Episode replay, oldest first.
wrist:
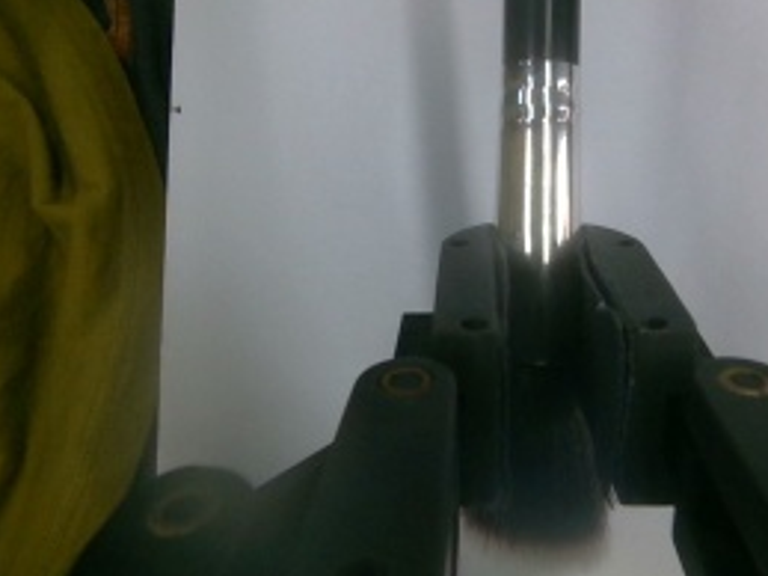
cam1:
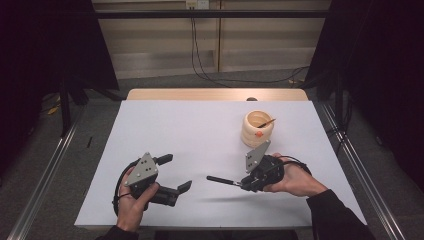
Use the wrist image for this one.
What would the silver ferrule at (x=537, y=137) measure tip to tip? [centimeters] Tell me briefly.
The object referred to as the silver ferrule at (x=537, y=137) is roughly 2.6 cm long.
